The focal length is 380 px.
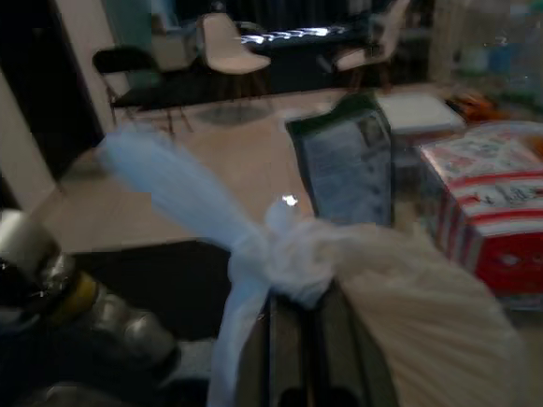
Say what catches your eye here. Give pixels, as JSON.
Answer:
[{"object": "knot", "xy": [286, 248]}]

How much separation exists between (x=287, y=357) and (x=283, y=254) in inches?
1.08

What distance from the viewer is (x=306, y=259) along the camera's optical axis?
3.93 inches

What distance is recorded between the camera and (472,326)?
4.42 inches

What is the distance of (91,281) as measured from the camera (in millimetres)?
381

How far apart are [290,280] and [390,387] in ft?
0.101

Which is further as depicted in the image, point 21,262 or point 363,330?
point 21,262

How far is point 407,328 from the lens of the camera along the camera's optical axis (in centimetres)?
10.9

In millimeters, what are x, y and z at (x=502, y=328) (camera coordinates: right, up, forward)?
(70, -38, 113)

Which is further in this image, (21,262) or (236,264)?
(21,262)

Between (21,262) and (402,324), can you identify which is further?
(21,262)

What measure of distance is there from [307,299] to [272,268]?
12mm

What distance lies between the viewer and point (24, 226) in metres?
0.329

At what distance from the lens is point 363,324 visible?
3.40 inches

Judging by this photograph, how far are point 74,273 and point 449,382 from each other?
0.350 metres

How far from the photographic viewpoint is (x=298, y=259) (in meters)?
0.099

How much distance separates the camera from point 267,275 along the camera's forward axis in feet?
0.303

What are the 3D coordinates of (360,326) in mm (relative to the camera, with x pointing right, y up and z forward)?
(20, -28, 84)
